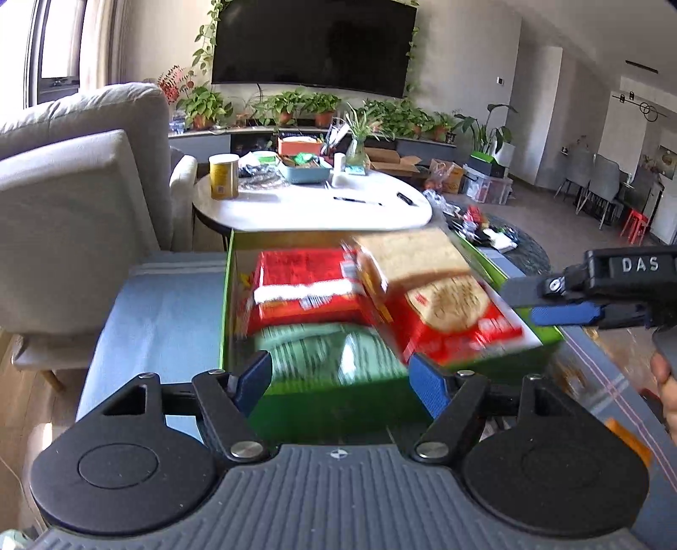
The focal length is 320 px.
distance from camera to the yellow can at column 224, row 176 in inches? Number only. 30.5
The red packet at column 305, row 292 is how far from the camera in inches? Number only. 9.8
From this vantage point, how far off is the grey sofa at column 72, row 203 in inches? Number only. 11.2
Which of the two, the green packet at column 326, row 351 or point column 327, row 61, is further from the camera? point column 327, row 61
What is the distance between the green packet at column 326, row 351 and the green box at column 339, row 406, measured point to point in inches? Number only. 1.6
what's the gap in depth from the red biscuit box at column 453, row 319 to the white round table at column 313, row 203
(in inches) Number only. 22.9
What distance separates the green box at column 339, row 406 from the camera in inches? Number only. 7.1
